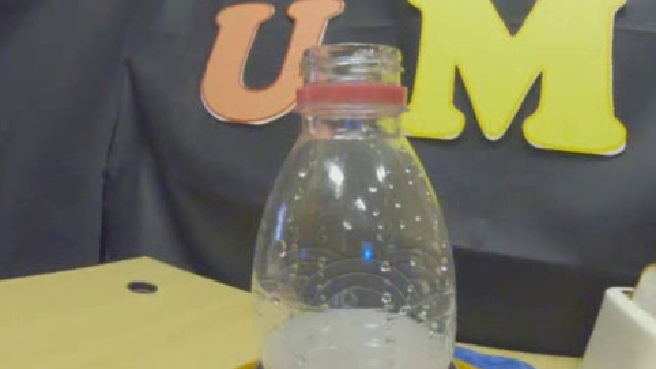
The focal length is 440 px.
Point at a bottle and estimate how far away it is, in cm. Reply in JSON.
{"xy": [351, 256], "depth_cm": 10.0}
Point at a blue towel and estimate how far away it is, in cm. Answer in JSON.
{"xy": [502, 365], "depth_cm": 53.1}
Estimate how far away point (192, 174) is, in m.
0.915
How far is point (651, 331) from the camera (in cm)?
34.2
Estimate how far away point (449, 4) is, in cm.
70.1
